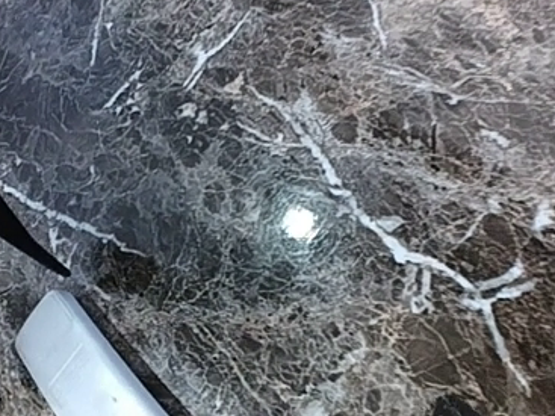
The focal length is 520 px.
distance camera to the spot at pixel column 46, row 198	35.9 centimetres
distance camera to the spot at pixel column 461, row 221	23.6 centimetres
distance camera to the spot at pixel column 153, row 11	38.7 centimetres
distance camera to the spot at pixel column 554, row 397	19.2 centimetres
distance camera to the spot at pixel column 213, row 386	25.6 centimetres
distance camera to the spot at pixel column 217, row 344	26.4 centimetres
